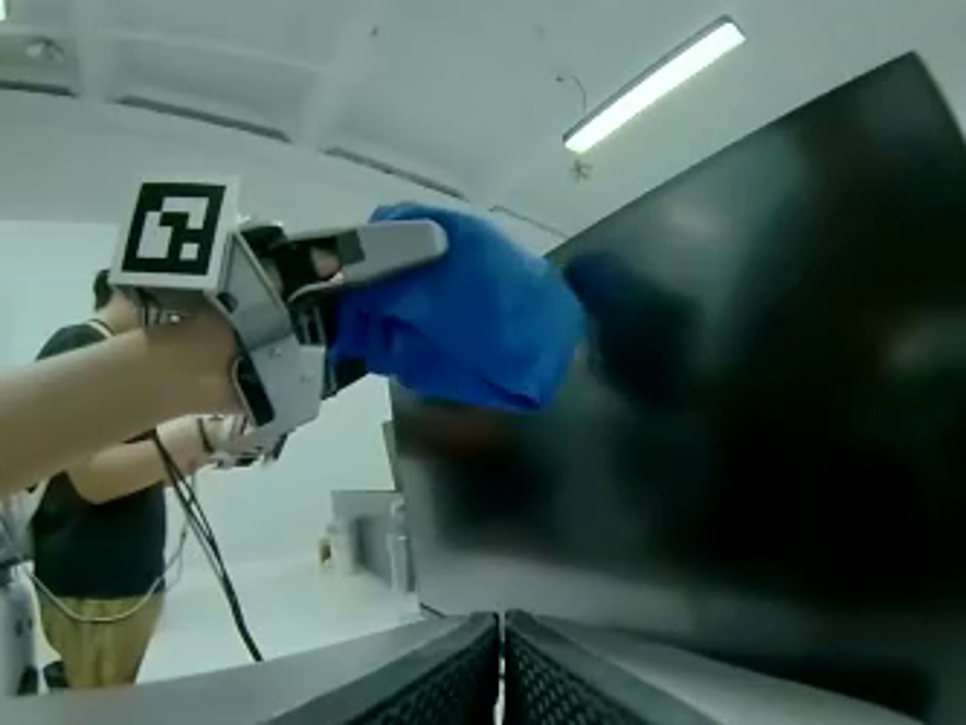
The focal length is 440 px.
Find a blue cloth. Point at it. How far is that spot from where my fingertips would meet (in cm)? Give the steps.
Where the fingertips would meet: at (478, 598), depth ≈ 10.7 cm
Blue cloth: at (488, 323), depth ≈ 27.0 cm
Ahead = object depth − fingertip depth = 27.0 − 10.7 = 16.3 cm
Right of the fingertips ≈ -0.4 cm
Down from the fingertips ≈ -9.6 cm
Distance = √(ahead² + right² + down²) = √(16.3² + (-0.4)² + (-9.6)²) = 18.9 cm
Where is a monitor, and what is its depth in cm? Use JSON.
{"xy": [790, 453], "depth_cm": 19.7}
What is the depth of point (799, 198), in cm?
18.3
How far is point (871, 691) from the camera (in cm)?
15.6
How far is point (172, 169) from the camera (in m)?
2.104
